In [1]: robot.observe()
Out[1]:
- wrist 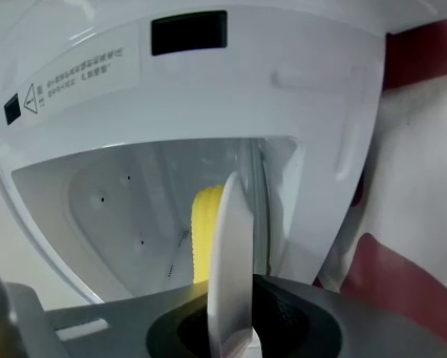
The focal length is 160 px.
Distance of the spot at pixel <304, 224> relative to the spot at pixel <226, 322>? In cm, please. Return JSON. {"value_cm": 6.6}
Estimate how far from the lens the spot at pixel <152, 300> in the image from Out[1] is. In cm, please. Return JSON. {"value_cm": 6.0}
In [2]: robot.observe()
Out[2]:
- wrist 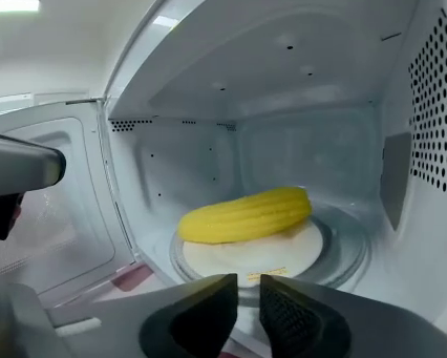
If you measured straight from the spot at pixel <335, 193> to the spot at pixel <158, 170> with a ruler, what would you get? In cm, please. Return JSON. {"value_cm": 30.4}
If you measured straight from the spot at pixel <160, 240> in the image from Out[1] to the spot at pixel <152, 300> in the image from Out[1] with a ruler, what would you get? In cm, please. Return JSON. {"value_cm": 28.1}
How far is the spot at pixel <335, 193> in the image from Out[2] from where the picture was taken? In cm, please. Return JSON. {"value_cm": 24.3}
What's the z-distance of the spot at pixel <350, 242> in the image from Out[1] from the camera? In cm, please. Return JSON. {"value_cm": 7.8}
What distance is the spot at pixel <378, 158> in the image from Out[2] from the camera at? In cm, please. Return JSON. {"value_cm": 17.8}
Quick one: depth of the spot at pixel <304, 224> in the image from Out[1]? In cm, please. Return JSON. {"value_cm": 6.9}
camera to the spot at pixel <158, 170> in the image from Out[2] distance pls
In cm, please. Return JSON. {"value_cm": 24.4}
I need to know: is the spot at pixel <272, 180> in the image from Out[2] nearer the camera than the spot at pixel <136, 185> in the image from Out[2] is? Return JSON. {"value": false}
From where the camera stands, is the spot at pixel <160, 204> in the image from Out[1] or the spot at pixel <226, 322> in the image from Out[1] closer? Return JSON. {"value": "spot at pixel <226, 322> in the image from Out[1]"}
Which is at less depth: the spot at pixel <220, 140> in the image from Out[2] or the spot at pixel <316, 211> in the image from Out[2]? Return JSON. {"value": "spot at pixel <316, 211> in the image from Out[2]"}
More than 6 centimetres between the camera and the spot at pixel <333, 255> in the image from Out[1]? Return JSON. {"value": true}
